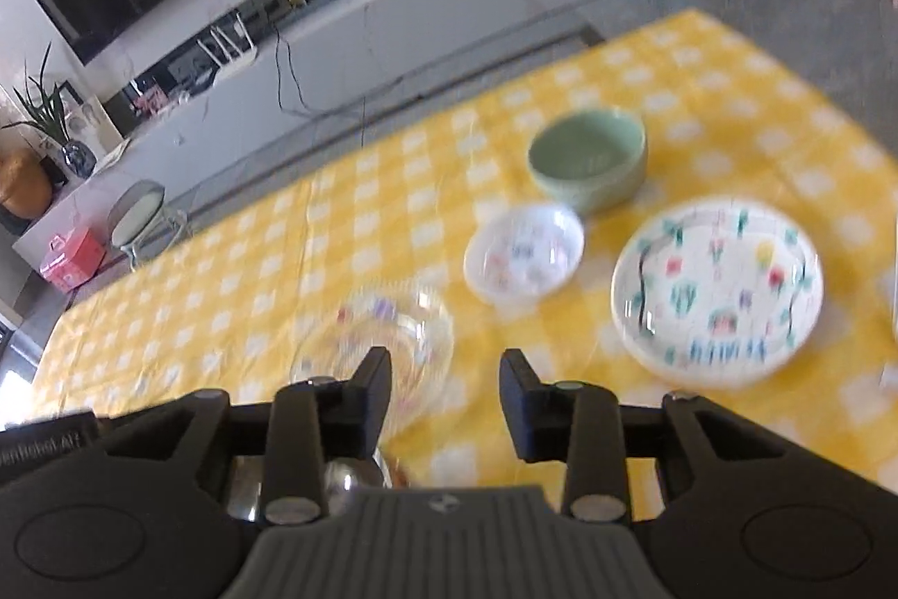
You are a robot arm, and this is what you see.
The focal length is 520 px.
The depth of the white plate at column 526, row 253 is 39.2cm.
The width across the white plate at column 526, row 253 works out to 9.2cm.
